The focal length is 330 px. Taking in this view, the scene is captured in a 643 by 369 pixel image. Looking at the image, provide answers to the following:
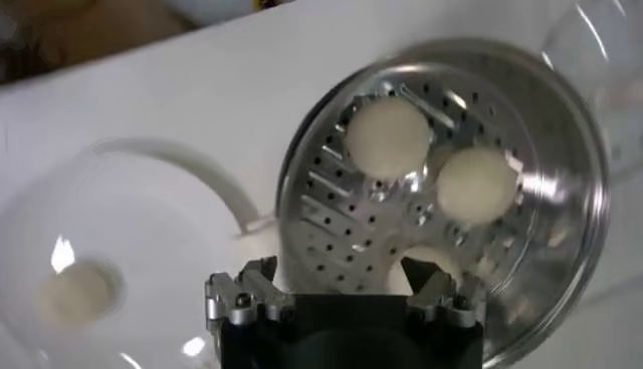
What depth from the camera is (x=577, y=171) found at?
0.976ft

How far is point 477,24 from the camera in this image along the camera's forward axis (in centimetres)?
45.0

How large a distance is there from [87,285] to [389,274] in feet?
1.34

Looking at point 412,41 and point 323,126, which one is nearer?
point 323,126

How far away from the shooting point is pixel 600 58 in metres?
0.48

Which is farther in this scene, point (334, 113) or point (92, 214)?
point (92, 214)

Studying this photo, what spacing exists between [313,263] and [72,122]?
346 millimetres

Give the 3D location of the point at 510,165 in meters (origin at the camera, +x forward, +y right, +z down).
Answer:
(0.337, 0.189, -0.023)

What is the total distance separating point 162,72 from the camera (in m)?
0.41

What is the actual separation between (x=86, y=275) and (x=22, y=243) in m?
0.08

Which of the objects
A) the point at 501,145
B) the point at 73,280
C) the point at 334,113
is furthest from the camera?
the point at 73,280

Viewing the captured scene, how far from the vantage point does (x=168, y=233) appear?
0.45m

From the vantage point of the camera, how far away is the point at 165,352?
0.49 metres

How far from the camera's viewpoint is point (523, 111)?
0.30m

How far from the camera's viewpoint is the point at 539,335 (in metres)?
0.31

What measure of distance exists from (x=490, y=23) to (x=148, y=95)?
0.46 metres

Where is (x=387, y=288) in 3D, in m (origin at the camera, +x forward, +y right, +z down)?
(0.338, 0.063, 0.102)

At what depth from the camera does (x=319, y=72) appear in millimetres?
439

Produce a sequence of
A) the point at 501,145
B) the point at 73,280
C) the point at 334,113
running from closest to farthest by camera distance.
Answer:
the point at 334,113 → the point at 501,145 → the point at 73,280

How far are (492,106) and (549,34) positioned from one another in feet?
0.83

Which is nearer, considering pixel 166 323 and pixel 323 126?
pixel 323 126

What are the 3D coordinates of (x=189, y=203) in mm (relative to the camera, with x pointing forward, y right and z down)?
(443, -181, 20)

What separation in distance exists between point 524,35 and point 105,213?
617 millimetres
